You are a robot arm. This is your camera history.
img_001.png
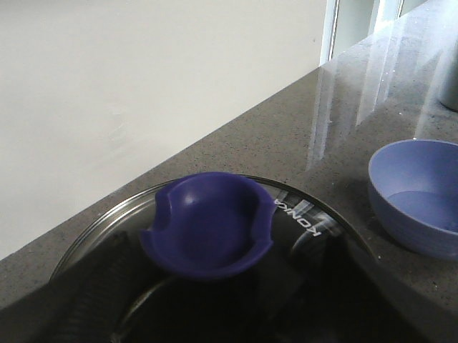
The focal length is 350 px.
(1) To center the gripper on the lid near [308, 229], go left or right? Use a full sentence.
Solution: To bring the tool in line with the lid near [308, 229], nudge it right.
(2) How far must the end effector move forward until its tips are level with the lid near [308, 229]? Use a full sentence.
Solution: Only counting the approach direction, the lid near [308, 229] is forward of the fingertip plane by 7.0 centimeters.
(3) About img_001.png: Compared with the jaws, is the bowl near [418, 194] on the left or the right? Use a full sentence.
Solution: The side of the gripper that the bowl near [418, 194] is on is the right.
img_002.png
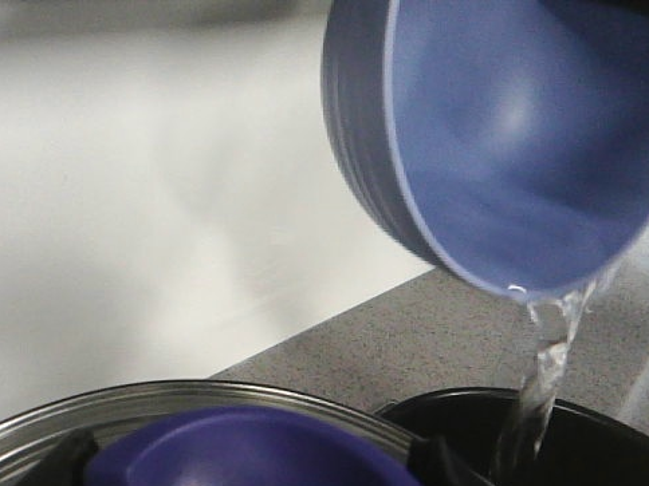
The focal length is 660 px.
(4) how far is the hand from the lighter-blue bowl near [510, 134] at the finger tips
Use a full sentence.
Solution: From the fingertips, the distance to the lighter-blue bowl near [510, 134] comes to 19.3 centimeters.
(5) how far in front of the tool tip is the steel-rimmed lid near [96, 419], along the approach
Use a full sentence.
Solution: Looking down the gripper's axis, the fingertips are behind the steel-rimmed lid near [96, 419] by 5.0 centimeters.
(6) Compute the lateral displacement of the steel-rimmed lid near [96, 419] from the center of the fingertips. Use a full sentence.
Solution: The lateral move that lines the hand up with the steel-rimmed lid near [96, 419] is 4.0 centimeters left.
